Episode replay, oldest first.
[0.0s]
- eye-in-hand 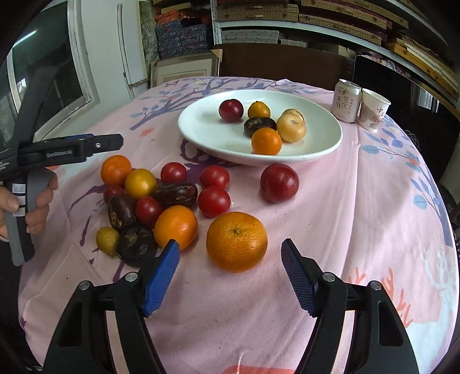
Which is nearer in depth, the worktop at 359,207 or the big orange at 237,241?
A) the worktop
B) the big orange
B

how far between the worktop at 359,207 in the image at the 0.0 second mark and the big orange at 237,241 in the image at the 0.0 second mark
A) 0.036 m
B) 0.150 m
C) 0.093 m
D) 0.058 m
B

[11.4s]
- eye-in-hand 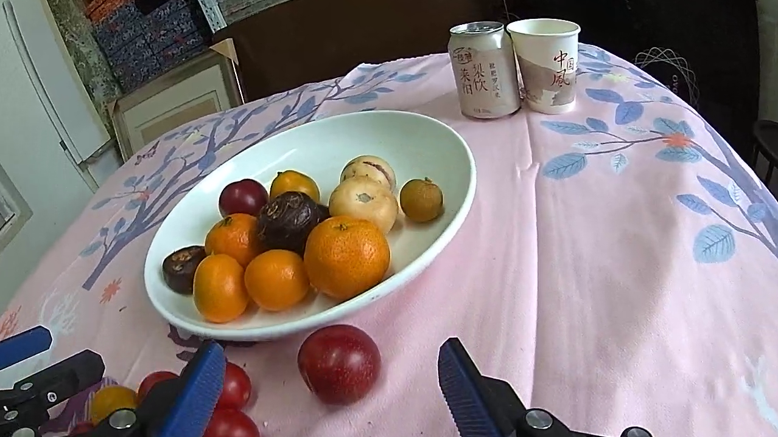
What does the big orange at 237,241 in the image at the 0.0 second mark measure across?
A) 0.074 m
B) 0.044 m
B

